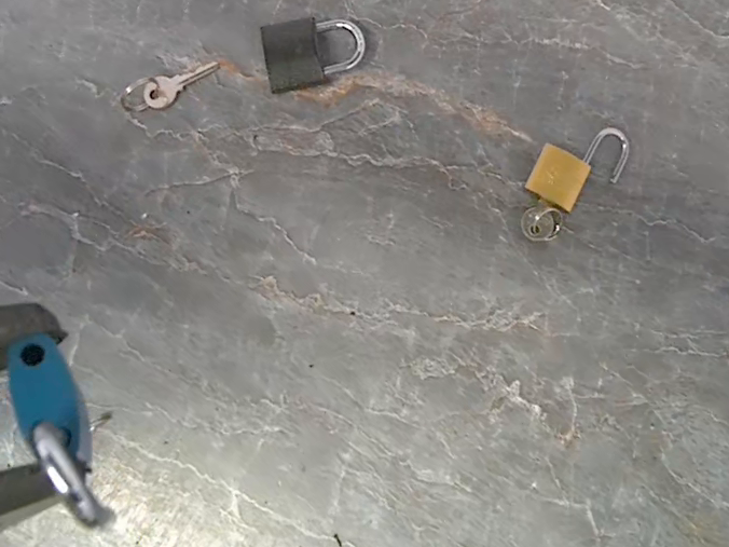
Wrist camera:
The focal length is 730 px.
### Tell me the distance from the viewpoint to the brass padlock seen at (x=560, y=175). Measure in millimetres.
roughly 344 mm

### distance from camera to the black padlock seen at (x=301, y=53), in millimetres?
roughly 352 mm

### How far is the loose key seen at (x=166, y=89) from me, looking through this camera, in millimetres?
roughly 364 mm

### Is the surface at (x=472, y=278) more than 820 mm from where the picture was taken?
no

